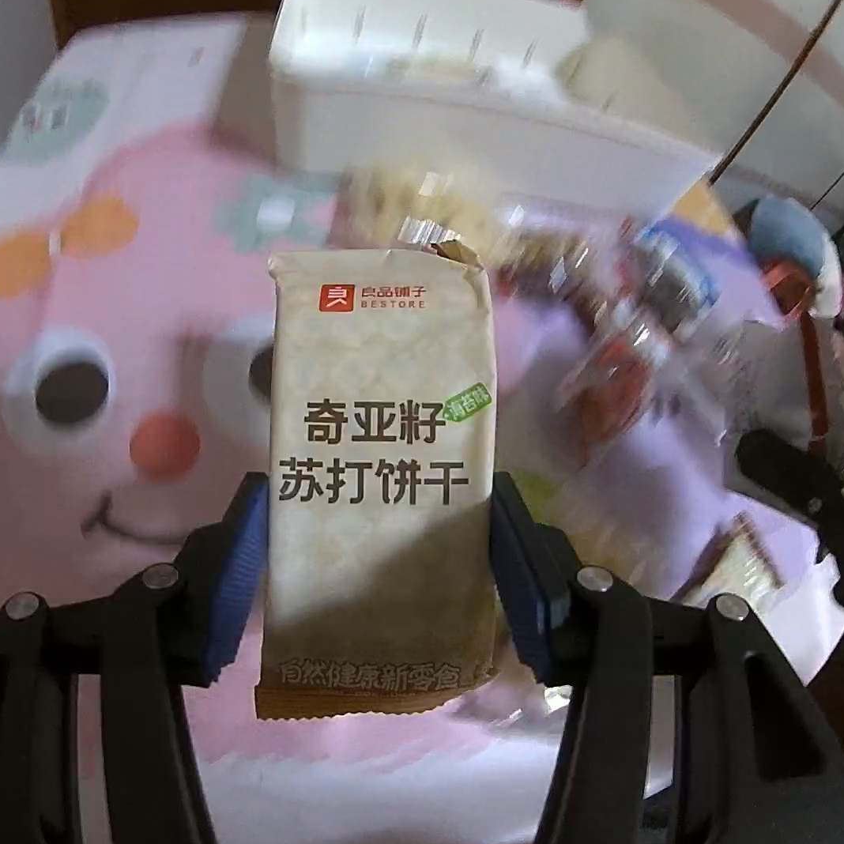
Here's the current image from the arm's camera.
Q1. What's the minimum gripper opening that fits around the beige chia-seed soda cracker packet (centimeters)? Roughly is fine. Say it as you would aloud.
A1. Five centimetres

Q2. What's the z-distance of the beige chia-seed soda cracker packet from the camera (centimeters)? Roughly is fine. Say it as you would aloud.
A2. Eleven centimetres

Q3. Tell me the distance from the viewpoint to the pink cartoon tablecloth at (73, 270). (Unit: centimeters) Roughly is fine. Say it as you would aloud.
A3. Twenty-three centimetres

